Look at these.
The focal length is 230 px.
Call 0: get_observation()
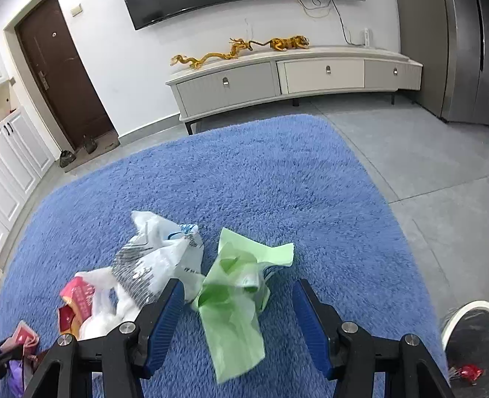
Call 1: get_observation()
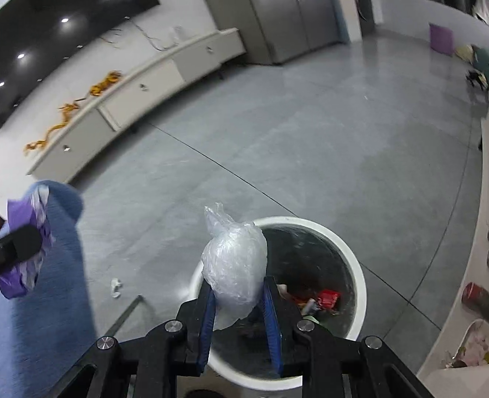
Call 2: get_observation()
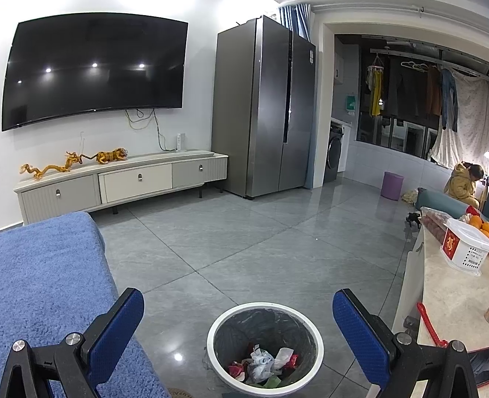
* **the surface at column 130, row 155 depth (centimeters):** 171
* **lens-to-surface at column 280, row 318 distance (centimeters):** 49
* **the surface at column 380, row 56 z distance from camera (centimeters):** 258
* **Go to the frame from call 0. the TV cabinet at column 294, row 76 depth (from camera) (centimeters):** 121
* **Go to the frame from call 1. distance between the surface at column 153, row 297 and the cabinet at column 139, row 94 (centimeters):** 128
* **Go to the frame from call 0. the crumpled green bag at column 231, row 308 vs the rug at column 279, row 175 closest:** crumpled green bag
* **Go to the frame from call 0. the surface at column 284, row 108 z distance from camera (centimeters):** 146
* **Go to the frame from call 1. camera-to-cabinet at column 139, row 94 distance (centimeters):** 128
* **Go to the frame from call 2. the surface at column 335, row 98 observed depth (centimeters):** 347
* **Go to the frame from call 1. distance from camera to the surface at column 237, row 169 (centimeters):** 86
